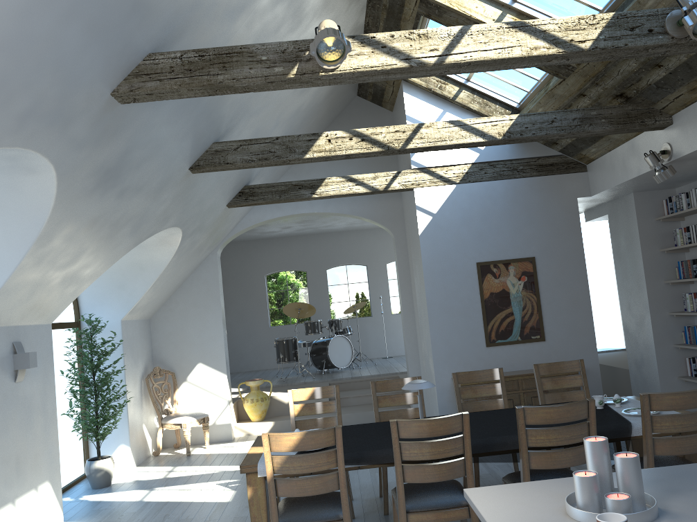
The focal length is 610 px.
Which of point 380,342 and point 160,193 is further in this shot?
point 380,342

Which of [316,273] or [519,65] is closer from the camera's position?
[519,65]

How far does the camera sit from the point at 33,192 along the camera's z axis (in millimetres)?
3996

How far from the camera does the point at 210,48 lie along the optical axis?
372 centimetres

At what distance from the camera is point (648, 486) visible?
7.77 ft

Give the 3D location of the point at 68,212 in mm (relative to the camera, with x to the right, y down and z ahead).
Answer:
(-1990, -343, 4372)

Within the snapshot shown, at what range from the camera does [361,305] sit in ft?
40.4

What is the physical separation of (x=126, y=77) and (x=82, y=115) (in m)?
0.35

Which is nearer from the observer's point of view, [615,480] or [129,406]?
[615,480]

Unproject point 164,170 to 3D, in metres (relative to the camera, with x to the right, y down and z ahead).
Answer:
(-1.57, -0.77, 5.23)

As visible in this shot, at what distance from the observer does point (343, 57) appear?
11.4 feet

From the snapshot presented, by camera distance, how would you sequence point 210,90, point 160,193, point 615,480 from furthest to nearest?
point 160,193 > point 210,90 > point 615,480

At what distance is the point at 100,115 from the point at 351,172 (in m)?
5.45

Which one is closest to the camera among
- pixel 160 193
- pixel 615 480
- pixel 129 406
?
pixel 615 480

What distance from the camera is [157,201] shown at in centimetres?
563

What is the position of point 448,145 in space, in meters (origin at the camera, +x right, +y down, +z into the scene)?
(0.93, -1.08, 5.73)

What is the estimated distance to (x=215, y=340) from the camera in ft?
28.7

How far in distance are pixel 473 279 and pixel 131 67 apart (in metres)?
5.06

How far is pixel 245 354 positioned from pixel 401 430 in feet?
34.9

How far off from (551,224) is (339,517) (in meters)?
5.19

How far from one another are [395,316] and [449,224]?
258 inches

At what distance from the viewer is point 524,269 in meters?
7.63

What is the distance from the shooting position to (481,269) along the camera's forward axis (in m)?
7.61
